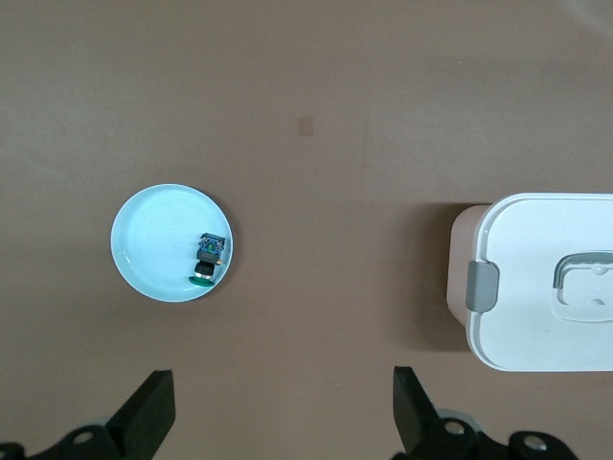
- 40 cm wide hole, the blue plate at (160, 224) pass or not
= yes
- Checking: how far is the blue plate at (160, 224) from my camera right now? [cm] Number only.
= 58.4
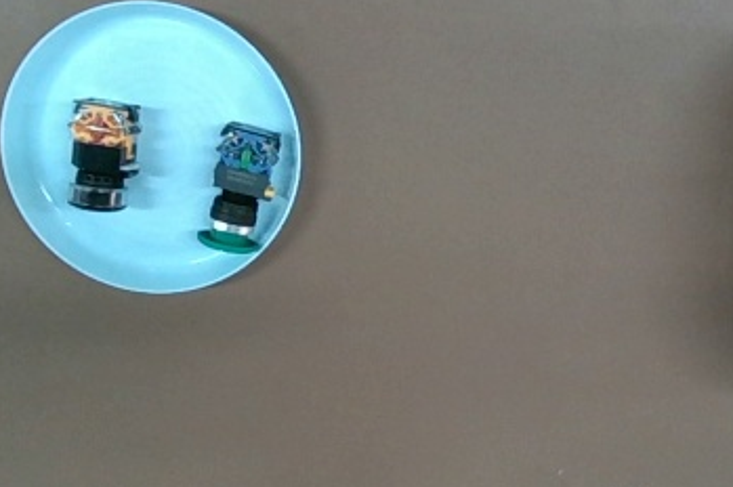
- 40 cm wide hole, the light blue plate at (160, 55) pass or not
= yes
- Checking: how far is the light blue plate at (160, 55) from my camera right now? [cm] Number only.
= 51.1
